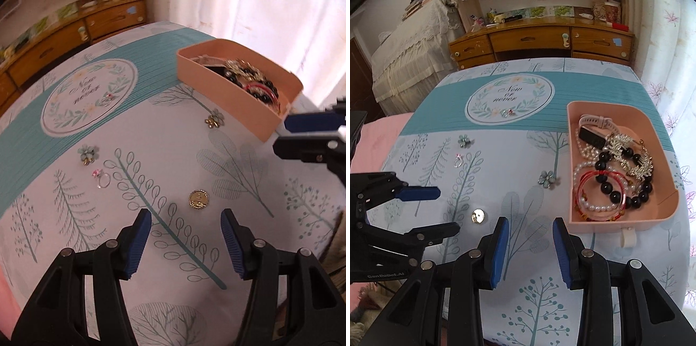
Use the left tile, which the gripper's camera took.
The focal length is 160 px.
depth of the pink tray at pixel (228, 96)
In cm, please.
The z-distance from the camera to the pink tray at pixel (228, 96) is 18.8cm.
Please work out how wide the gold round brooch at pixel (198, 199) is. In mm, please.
From the image, the width of the gold round brooch at pixel (198, 199) is estimated at 21mm.
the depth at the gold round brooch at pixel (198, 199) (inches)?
The distance from the camera to the gold round brooch at pixel (198, 199) is 6.4in.
